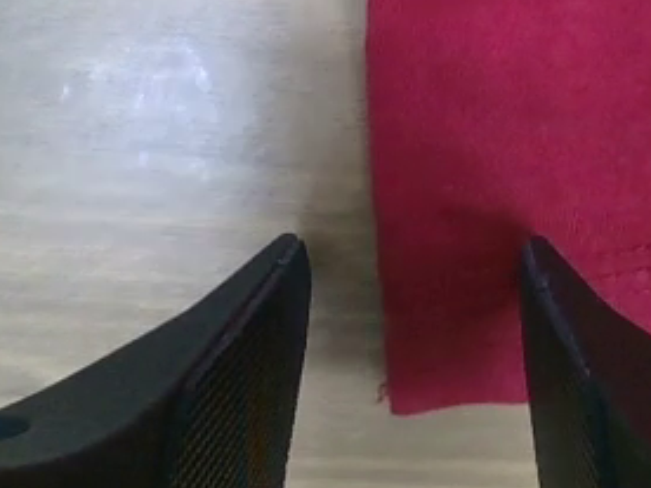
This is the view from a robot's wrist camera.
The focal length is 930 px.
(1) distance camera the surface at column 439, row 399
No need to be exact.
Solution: Around 16 cm.
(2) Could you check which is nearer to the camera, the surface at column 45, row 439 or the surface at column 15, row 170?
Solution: Pretty sure it's the surface at column 45, row 439.
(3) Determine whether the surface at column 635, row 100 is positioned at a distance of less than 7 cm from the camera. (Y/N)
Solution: N
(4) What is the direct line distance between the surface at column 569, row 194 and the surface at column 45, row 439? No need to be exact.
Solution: I'd say 9 cm.
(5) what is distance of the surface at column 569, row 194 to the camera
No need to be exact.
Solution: It's 14 cm away.
